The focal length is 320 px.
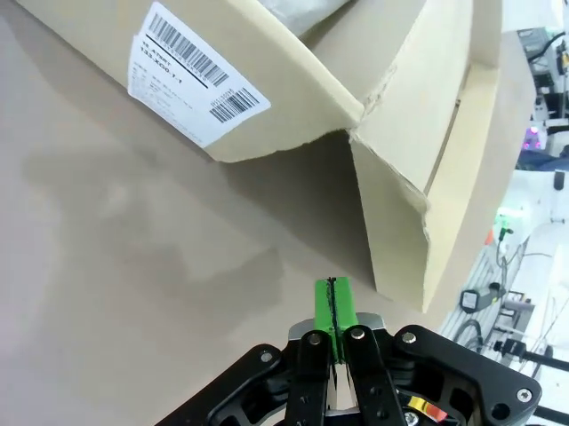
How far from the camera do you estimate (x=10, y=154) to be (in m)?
0.123

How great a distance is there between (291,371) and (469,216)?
0.350 m

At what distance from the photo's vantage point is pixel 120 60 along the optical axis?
11.5cm

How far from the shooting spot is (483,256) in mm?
636

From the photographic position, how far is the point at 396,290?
22.7cm

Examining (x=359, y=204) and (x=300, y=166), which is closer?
(x=300, y=166)

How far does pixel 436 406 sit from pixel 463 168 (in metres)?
0.255

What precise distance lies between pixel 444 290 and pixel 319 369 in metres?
0.305

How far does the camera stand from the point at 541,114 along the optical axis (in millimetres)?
1725

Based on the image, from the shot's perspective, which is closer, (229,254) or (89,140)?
(89,140)

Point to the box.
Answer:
[356,97]

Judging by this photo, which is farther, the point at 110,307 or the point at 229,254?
the point at 229,254

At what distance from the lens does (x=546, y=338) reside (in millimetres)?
721

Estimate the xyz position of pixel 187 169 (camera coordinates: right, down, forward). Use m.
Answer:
(-0.057, -0.028, 0.179)

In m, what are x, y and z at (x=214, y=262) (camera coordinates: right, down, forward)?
(-0.044, 0.027, 0.192)

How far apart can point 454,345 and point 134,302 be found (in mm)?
161

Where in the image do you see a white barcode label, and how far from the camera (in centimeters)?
(192,81), 10.1 centimeters

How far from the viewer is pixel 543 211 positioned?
52.8cm

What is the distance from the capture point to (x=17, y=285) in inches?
5.06
